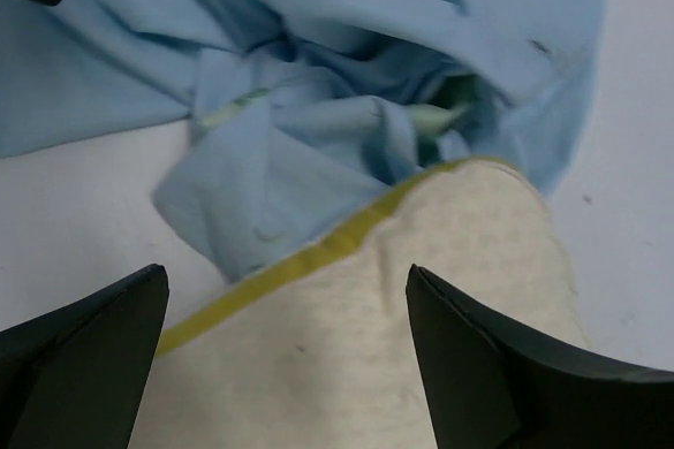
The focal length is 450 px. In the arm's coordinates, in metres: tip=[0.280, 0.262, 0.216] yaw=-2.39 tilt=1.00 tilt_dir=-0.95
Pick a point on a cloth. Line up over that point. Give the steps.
Cloth: pixel (286, 5)
Where the gripper would land: (257, 272)
Offset right in the image ≈ 0.011 m
Offset up in the image ≈ 0.149 m
Image right, in the arm's axes = (cos(yaw), sin(yaw)) = (cos(-2.39), sin(-2.39)) = (-0.731, -0.683)
Image up, in the arm's axes = (-sin(yaw), cos(yaw)) = (0.683, -0.731)
Move = offset right × image right + offset up × image up = 0.011 × (-0.731, -0.683) + 0.149 × (0.683, -0.731) = (0.094, -0.116) m
Goal = tip + move = (0.280, 0.262) + (0.094, -0.116) = (0.374, 0.146) m
Length of the move = √(0.094² + (-0.116)²) = 0.149 m
Lined up before the move (within 0.02 m)? 0.149 ≥ 0.02, so no
